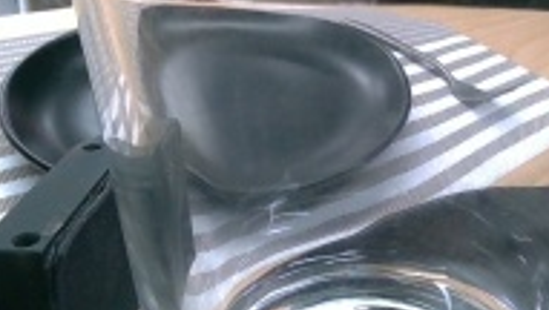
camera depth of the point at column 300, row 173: 5.2 centimetres
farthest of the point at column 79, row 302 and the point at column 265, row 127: The point at column 79, row 302
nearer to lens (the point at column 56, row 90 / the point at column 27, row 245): The point at column 27, row 245
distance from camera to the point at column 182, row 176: 5.6 centimetres
